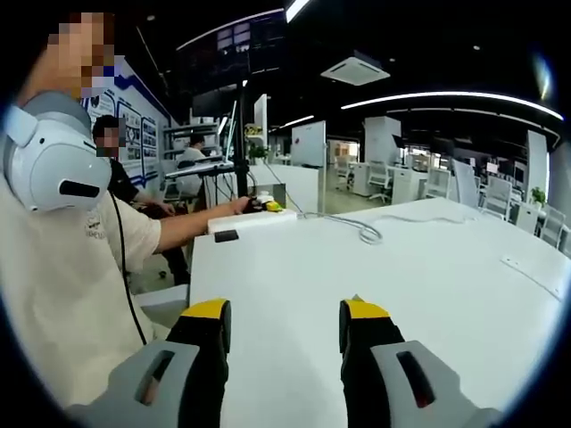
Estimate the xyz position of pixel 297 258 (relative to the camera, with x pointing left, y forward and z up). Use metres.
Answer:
(-0.021, 0.312, -0.069)

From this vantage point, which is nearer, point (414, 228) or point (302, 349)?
point (302, 349)

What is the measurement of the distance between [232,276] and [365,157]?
6783mm

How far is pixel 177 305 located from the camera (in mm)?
302

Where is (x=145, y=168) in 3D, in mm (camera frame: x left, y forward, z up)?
(2512, 2638, 889)

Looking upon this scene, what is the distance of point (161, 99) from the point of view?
10.453 ft

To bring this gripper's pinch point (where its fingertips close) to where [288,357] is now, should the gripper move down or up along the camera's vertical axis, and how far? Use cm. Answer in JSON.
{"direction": "down", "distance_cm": 7.1}

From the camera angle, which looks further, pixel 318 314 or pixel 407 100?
pixel 407 100

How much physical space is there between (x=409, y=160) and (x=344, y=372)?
6.05 meters

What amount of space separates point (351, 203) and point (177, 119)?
589.5cm

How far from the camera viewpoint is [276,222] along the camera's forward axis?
46.9 centimetres

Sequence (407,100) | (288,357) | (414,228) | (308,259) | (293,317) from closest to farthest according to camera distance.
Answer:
(288,357)
(293,317)
(308,259)
(414,228)
(407,100)

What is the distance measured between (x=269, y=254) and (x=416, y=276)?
251mm

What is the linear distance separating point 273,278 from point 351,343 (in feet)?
0.64

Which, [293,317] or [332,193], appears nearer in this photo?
[293,317]

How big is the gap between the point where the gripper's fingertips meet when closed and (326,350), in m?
0.08

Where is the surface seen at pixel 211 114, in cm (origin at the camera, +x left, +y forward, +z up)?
(55.3, 118.0, 76.8)

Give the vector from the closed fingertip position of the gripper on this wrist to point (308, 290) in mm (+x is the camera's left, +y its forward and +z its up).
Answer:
(-19, 104, -40)

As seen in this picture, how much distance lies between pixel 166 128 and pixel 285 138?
3.69m

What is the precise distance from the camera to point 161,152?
369.1 centimetres

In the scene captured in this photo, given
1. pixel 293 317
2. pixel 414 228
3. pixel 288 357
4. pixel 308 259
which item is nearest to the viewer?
pixel 288 357

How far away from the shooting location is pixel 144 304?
0.942 feet

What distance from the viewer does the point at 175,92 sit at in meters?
3.32

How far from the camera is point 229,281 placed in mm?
247

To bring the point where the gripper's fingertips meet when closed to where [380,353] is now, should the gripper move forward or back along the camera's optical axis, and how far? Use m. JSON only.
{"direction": "back", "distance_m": 0.064}

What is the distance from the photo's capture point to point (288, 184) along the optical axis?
1933mm

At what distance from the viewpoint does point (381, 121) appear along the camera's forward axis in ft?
17.06
